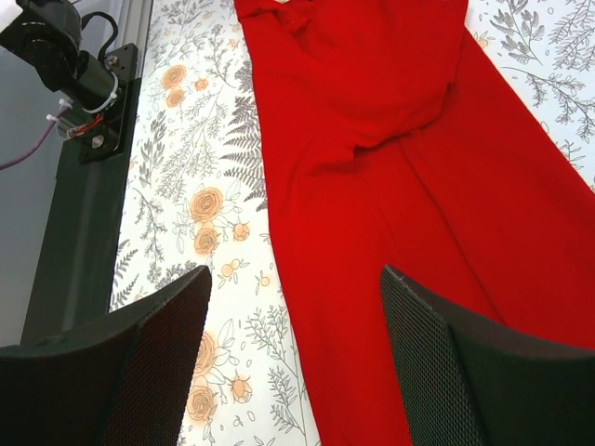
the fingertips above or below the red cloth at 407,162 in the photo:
below
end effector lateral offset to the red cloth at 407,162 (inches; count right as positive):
+3.7
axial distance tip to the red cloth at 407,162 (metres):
0.163
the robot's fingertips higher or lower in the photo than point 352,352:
higher
